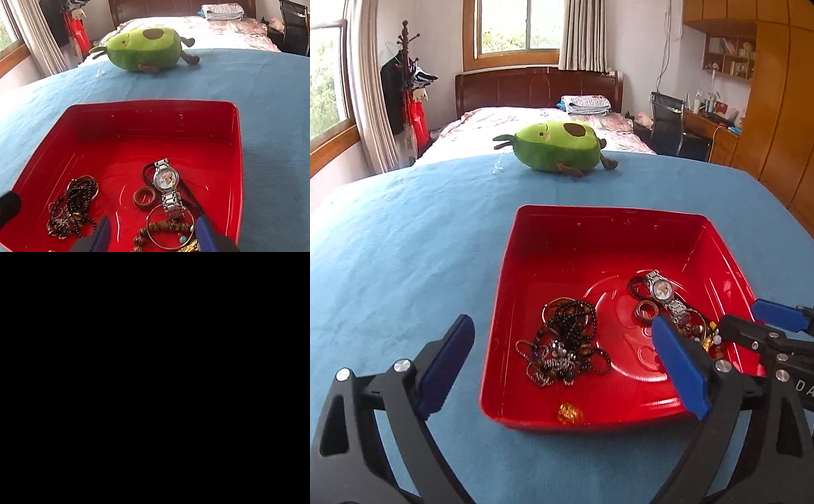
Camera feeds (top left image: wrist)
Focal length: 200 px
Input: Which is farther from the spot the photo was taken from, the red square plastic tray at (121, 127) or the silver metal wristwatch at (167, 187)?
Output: The red square plastic tray.
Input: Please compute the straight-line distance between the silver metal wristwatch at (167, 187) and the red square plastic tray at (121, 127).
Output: 125 millimeters.
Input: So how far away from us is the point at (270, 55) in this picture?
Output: 484 millimeters.
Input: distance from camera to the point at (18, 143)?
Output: 390 millimeters.
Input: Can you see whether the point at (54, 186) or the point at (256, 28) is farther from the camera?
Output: The point at (256, 28).
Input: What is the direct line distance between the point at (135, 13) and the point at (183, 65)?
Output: 2347 millimeters.
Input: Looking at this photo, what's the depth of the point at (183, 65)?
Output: 479 millimeters.
